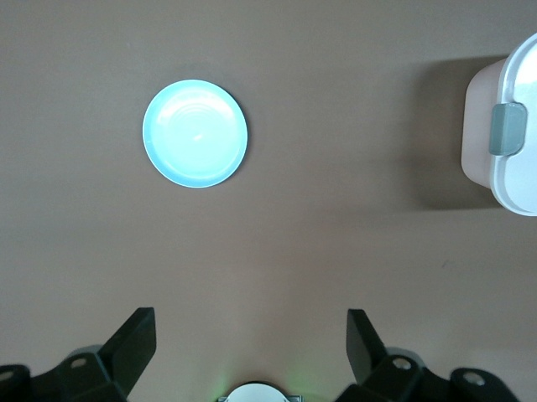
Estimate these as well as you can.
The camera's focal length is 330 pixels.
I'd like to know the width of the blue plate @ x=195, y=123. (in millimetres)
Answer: 183 millimetres
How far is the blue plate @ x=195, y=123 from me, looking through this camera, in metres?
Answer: 0.570 metres
